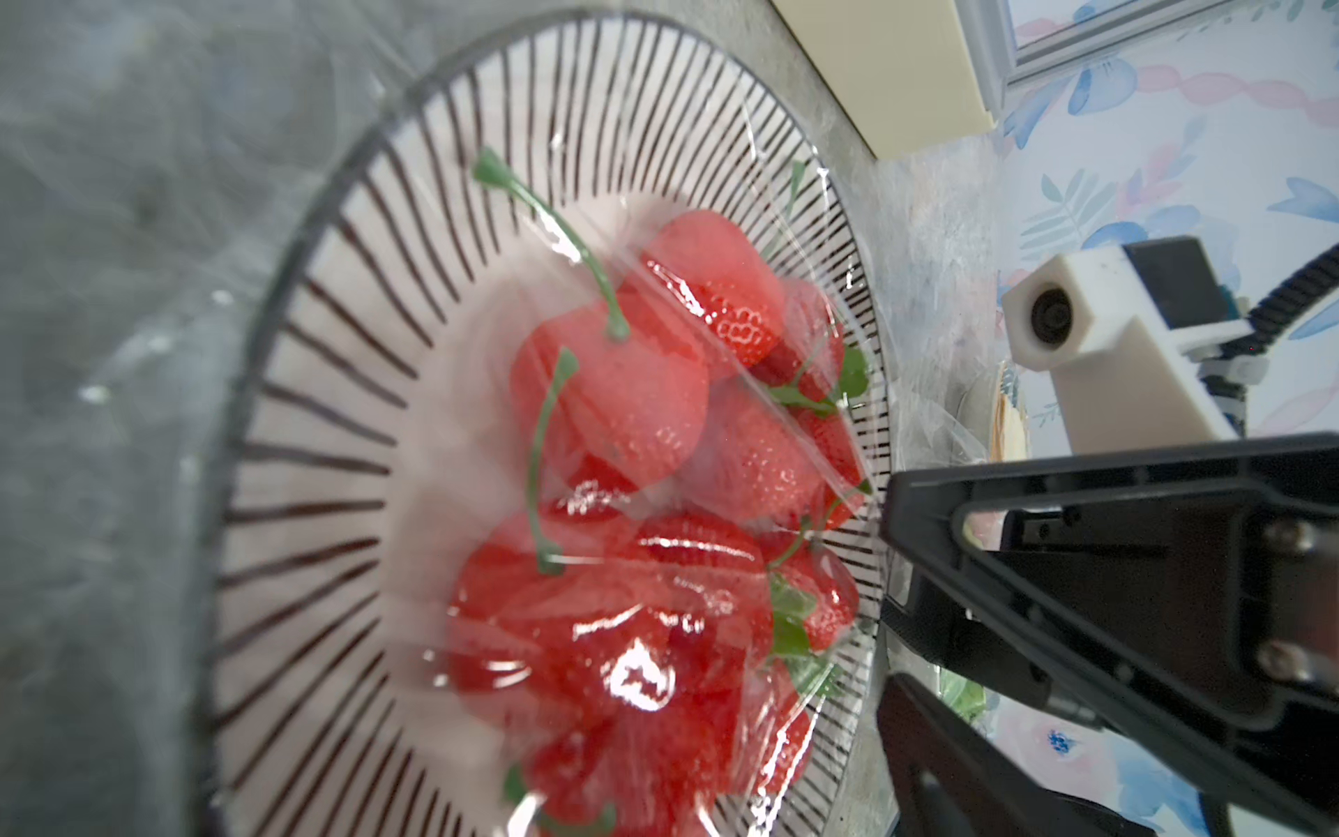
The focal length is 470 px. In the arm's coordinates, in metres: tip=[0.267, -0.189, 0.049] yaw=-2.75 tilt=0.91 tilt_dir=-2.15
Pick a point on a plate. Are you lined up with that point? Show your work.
Plate: pixel (634, 123)
Spot straight below the gripper: (660, 690)
Error right in the picture: about 0.009 m, ignoring height (the point only appears left of the landing spot because of the viewpoint)
Error up in the picture: about 0.117 m
Picture right, in the arm's axes = (cos(yaw), sin(yaw)) = (cos(-2.75), sin(-2.75)) = (-0.924, -0.382)
Picture up, in the arm's axes = (-sin(yaw), cos(yaw)) = (0.382, -0.924)
Move = error right * picture right + error up * picture up = 0.009 * (-0.924, -0.382) + 0.117 * (0.382, -0.924) = (0.036, -0.112) m
Target = tip + move = (0.267, -0.189) + (0.036, -0.112) = (0.303, -0.301) m
Distance to move = sqrt(0.036^2 + (-0.112)^2) = 0.118 m
Lined up (within 0.02 m)? 0.118 >= 0.02, so no
